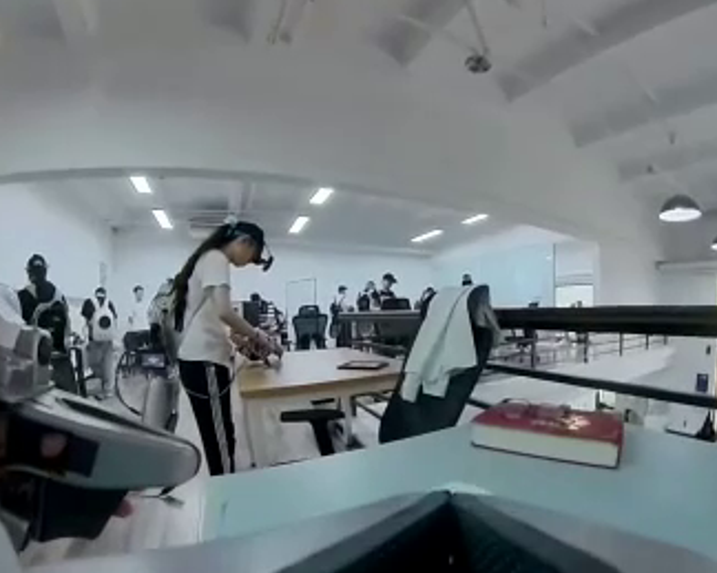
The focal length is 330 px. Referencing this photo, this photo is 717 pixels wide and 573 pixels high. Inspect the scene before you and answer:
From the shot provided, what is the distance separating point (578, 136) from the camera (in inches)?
154.38

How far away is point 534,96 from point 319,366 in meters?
4.029

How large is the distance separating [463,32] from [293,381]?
10.823ft

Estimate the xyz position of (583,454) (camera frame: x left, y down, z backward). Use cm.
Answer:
(-34.6, 26.9, -40.7)

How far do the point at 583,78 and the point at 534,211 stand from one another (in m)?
1.718

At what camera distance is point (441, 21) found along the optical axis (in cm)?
252.3

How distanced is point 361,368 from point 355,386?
9.00 inches

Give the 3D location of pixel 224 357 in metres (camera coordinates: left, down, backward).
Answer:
(0.650, 0.323, -1.621)

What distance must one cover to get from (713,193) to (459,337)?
20.628 feet

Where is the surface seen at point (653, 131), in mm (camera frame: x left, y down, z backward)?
(-3737, -2294, -3208)

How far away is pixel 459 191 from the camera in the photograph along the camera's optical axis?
342.4 centimetres

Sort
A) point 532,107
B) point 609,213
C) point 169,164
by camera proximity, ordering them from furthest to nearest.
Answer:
point 609,213
point 532,107
point 169,164

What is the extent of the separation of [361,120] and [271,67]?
36.85 inches

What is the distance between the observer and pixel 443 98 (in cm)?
337.2

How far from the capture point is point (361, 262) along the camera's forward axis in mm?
6160

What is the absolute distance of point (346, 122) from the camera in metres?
3.047

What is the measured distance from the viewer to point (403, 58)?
3111 mm

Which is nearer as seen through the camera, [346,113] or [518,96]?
[346,113]

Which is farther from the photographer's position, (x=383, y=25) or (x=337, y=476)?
(x=383, y=25)

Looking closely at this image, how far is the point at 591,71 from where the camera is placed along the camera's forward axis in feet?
9.425

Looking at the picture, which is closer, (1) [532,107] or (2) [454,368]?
(2) [454,368]

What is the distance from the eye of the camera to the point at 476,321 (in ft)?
3.252

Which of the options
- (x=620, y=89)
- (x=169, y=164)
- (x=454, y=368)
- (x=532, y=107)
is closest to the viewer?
(x=454, y=368)
